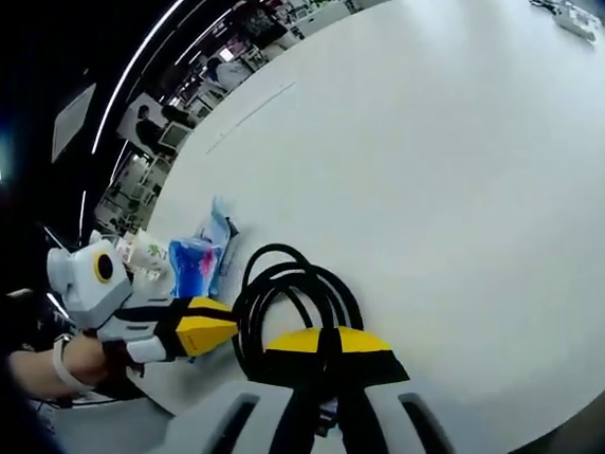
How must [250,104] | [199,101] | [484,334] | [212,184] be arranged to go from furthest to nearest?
[199,101]
[250,104]
[212,184]
[484,334]

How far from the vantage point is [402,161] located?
0.15 meters

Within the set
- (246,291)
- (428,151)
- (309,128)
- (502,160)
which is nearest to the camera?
(502,160)

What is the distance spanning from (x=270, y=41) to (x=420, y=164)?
8.947 ft

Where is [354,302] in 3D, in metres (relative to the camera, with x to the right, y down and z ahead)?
(0.030, 0.045, 0.125)

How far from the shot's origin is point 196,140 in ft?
2.64

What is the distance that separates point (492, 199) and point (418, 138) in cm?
8.2

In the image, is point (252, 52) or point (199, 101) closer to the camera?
point (252, 52)

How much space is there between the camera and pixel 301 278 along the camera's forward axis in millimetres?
149

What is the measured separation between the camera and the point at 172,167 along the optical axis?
2.960ft

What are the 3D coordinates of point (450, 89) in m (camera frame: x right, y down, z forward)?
(0.140, -0.138, 0.153)

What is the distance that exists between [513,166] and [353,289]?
140 mm

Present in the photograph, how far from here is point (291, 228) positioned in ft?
0.65

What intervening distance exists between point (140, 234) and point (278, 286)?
0.32 m

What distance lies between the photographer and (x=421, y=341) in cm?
9.5

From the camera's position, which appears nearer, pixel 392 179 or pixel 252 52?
pixel 392 179

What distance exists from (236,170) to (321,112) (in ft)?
0.52

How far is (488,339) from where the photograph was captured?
7.2 centimetres

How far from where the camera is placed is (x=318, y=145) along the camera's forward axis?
230mm

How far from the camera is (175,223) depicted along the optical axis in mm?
449

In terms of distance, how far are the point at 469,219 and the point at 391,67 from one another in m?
0.24

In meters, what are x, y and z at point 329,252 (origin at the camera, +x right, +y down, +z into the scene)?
(0.019, 0.018, 0.160)
